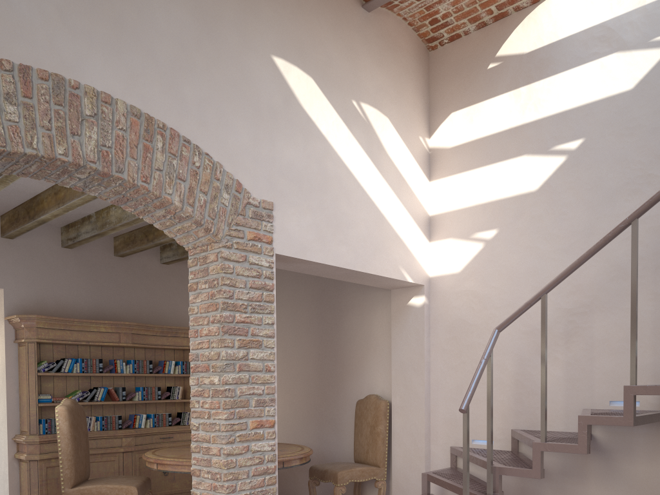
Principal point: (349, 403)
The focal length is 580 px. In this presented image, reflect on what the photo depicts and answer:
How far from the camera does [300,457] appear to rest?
16.4 ft

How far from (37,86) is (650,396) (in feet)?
13.8

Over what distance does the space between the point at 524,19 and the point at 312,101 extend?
197cm

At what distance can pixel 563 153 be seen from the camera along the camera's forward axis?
4553 millimetres

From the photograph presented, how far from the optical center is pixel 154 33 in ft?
10.9

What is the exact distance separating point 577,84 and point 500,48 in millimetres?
824

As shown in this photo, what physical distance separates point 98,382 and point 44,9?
12.2ft

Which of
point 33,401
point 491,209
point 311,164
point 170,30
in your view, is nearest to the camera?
point 170,30

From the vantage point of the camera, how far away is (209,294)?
378 centimetres

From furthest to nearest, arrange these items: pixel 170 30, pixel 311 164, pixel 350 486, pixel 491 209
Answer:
1. pixel 350 486
2. pixel 491 209
3. pixel 311 164
4. pixel 170 30

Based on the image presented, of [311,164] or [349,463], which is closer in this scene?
[311,164]

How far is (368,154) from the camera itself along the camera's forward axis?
4.73 metres

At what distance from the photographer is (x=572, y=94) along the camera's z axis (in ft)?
14.7

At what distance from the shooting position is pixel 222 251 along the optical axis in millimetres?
3681

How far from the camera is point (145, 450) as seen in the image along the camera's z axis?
243 inches

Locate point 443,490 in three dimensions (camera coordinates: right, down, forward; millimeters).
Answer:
(860, 798, 5386)

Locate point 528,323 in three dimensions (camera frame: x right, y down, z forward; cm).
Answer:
(147, -66, 478)

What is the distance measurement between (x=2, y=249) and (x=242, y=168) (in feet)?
9.69

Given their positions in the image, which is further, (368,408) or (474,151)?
(368,408)

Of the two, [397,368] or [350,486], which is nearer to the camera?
[397,368]

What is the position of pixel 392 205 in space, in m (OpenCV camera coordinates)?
(0.37, -1.69, 4.98)

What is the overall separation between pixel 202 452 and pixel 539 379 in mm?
2712

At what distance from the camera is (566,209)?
4.55 meters
